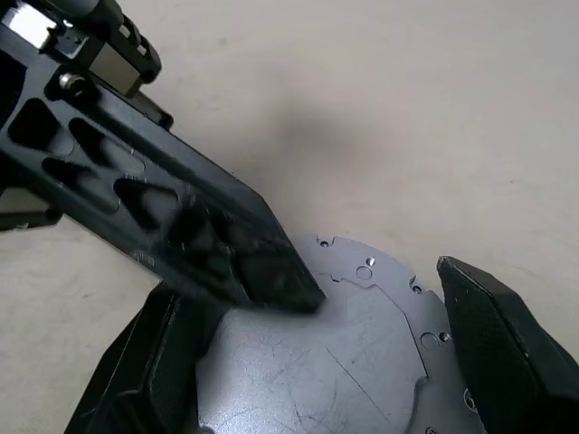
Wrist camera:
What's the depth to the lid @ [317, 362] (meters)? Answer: Maybe 0.086 meters.
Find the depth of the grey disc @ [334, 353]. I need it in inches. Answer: Approximately 3.4 inches.
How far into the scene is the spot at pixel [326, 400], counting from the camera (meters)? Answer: Close to 0.081 meters.
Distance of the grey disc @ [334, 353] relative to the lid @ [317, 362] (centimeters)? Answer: That's roughly 0.5 centimeters.
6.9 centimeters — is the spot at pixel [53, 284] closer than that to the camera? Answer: No
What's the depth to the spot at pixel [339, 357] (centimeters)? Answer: Approximately 8.6 centimeters.
